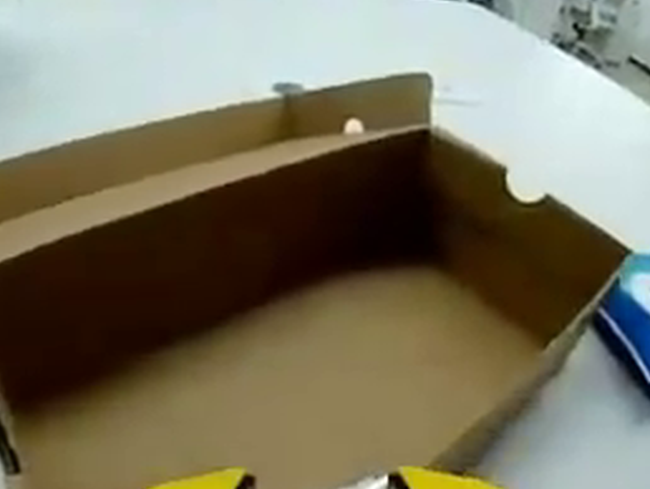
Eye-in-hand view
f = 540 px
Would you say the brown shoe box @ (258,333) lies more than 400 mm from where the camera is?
No
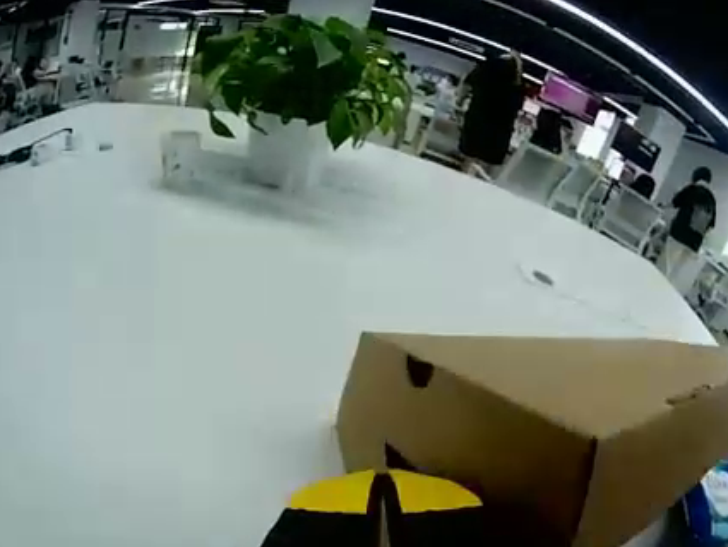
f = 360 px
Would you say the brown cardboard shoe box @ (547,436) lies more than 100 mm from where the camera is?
No
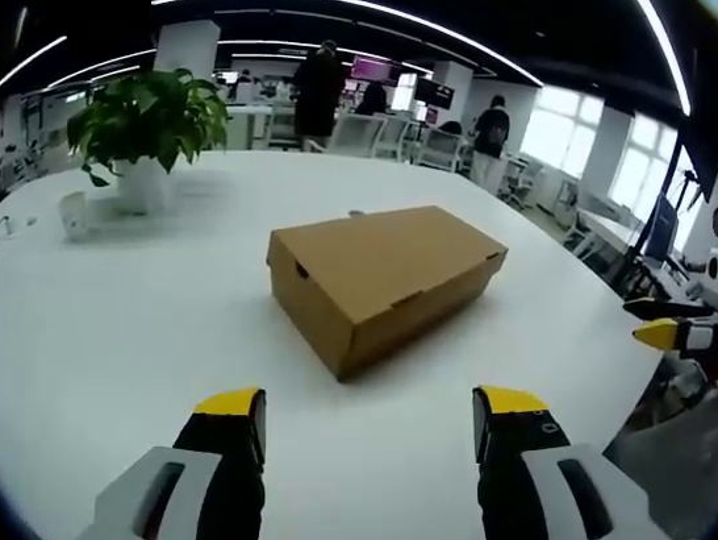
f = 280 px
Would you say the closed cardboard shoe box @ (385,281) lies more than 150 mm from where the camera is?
Yes
